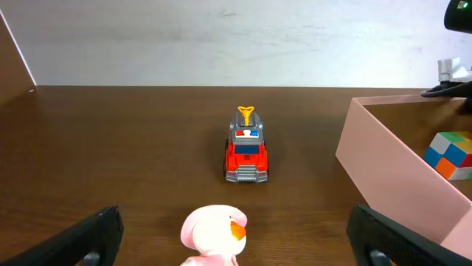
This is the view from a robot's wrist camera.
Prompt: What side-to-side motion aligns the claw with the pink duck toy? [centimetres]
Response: 2.1 to the left

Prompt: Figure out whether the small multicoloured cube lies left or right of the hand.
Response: right

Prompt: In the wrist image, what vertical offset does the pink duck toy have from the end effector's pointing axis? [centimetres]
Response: 11.3 down

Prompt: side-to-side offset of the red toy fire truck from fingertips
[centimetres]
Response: 1.3 to the right

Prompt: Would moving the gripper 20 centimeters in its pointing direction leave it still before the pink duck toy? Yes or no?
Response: no

